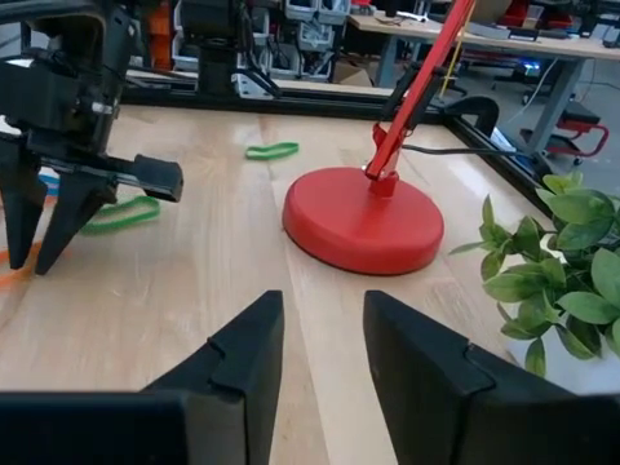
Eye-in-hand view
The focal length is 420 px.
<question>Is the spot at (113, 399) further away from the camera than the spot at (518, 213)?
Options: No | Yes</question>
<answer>No</answer>
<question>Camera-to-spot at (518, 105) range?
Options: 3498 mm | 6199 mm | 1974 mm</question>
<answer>3498 mm</answer>
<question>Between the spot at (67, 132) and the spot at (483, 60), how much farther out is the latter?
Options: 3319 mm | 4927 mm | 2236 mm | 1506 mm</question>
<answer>3319 mm</answer>
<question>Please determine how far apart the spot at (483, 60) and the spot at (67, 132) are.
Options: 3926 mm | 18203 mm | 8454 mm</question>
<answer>3926 mm</answer>
